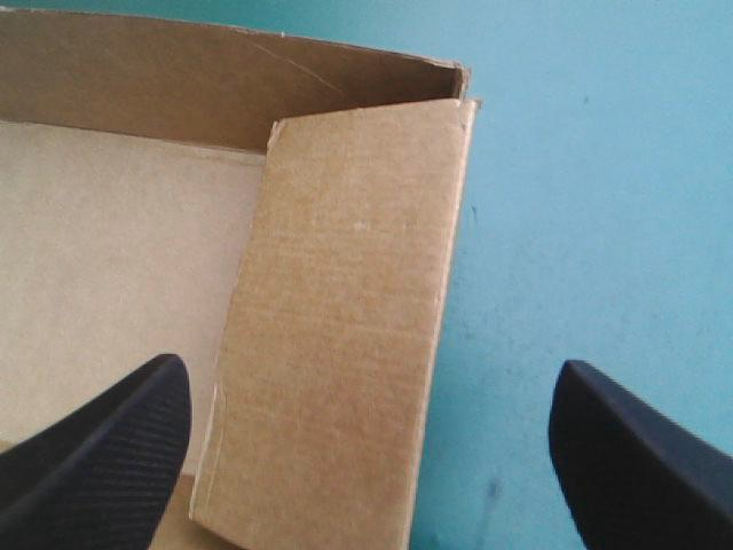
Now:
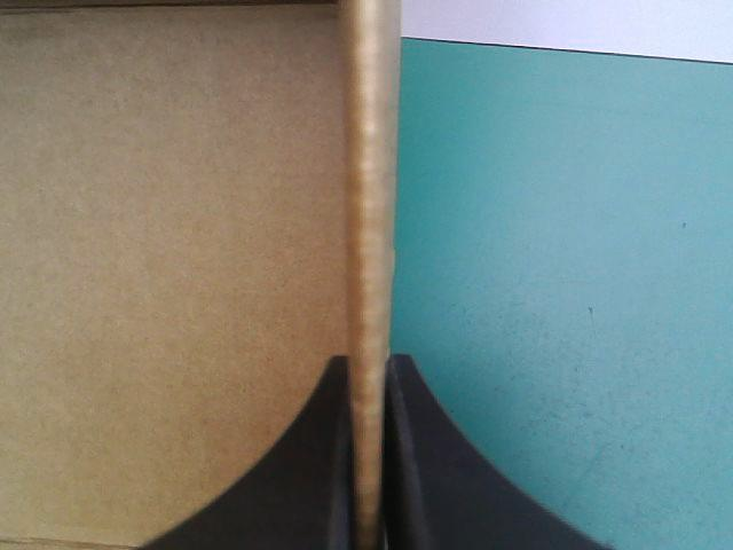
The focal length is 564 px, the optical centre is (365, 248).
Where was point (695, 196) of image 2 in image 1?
[598, 56]
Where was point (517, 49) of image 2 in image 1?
out of view
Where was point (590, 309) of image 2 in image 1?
[472, 205]
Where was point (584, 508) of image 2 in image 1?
[466, 449]
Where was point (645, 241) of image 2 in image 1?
[538, 115]
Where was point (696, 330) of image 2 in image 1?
[595, 225]
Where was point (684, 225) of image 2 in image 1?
[583, 93]
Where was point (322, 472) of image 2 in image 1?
on the gripper
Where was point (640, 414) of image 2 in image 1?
[530, 330]
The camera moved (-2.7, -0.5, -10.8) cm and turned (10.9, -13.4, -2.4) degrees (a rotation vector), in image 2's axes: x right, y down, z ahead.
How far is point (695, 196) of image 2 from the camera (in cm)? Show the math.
Same point in image 1: (598, 56)
Lens distortion: small
With the camera's turn undone = (598, 56) rotated by (-10.9, 13.4, 2.4) degrees = (763, 166)
Parallax in x = 763 - 695 = 68 px
Pixels from centre = 763 - 365 = 398 px
Depth = (focal length × move right - pixels from centre × move ahead) / parallax = (564 × (-2.7) - 398 × (-10.8)) / 68 = (-1522.8 - (-4298.4)) / 68 = 2775.6 / 68 = 40.8 cm
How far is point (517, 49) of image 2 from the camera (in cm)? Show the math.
Same point in image 1: out of view, so can't triangulate
Depth ≈ 47.6 cm
